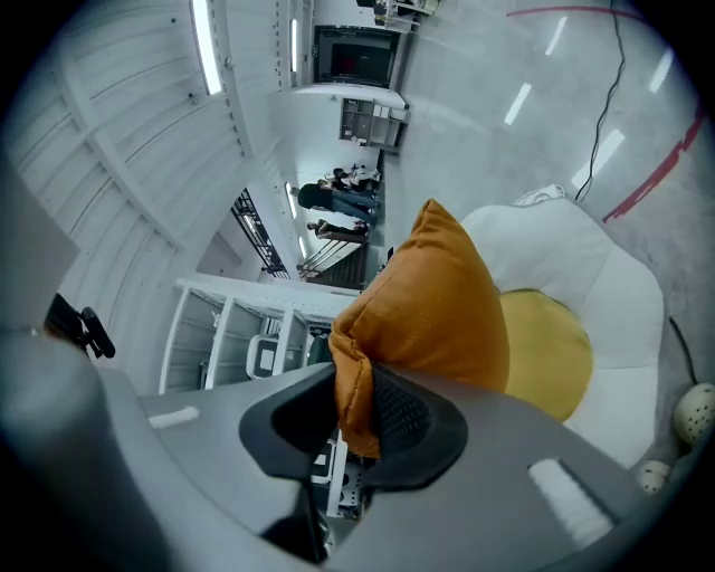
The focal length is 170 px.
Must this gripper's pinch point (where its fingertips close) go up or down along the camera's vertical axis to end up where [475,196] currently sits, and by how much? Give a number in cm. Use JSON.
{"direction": "up", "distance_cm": 57.1}

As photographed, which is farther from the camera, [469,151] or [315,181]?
[315,181]

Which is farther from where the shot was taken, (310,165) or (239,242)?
(239,242)

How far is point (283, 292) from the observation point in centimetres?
144.4

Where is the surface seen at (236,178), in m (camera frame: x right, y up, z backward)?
(-2.035, 1.706, -2.211)

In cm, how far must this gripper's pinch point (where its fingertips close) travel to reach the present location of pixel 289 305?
96.0

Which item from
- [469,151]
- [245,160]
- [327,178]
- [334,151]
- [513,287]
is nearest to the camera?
[513,287]

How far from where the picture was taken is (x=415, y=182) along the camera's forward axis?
6.388 ft

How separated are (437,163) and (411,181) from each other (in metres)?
0.73

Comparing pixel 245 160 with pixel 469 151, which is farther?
pixel 245 160

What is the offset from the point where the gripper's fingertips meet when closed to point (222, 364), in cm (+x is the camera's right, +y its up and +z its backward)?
(-87.0, -50.1, -74.9)

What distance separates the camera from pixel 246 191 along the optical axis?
3249 mm

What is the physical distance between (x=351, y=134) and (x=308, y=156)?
1.18 m

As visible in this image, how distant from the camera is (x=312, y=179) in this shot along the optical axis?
3991 mm

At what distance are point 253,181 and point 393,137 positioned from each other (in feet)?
10.05

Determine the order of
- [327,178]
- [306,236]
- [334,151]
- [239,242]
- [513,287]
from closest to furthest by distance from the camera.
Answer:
[513,287] → [334,151] → [327,178] → [239,242] → [306,236]

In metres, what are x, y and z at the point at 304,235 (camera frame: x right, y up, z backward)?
(-1.876, 1.575, -5.686)

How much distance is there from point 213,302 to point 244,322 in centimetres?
45.5

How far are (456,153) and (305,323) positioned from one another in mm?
1922

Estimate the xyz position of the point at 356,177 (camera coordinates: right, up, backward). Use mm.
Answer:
(-17, 2275, -3395)

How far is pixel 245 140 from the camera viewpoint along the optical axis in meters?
2.07

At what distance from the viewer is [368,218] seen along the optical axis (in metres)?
3.19

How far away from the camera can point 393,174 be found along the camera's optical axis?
2683 millimetres

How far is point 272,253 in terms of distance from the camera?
18.294 ft

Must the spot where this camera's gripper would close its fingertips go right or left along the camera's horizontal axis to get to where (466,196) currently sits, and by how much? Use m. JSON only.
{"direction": "right", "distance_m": 0.734}

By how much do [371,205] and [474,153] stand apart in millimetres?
2328

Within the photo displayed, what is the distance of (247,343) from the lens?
1.19 m
